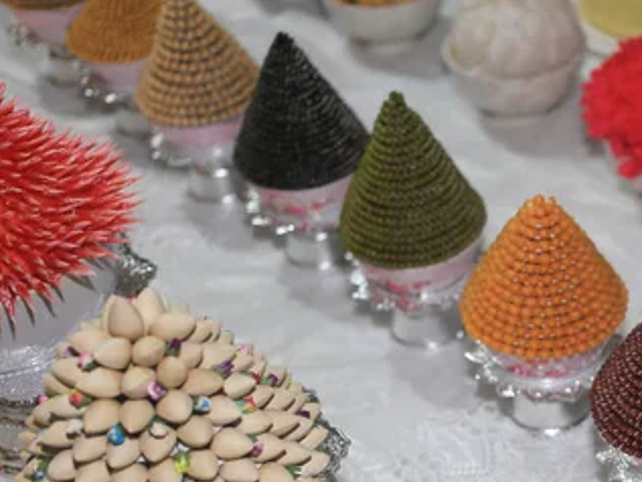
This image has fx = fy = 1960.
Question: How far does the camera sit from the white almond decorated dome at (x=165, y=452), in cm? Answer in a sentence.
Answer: The z-distance from the camera to the white almond decorated dome at (x=165, y=452) is 114.0 centimetres.

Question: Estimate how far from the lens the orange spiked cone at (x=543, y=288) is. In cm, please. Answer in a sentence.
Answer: From where the picture was taken, the orange spiked cone at (x=543, y=288) is about 129.5 centimetres away.

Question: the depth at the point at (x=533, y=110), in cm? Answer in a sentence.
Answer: From the viewpoint of this photo, the point at (x=533, y=110) is 162.1 centimetres away.

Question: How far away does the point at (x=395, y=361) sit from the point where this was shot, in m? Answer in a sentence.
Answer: The point at (x=395, y=361) appears at a camera distance of 1.436 metres.

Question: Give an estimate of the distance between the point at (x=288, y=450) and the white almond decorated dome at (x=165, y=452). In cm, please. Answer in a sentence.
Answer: The straight-line distance between the point at (x=288, y=450) and the white almond decorated dome at (x=165, y=452) is 7.8 centimetres.

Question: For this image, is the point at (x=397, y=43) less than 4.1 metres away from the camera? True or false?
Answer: true

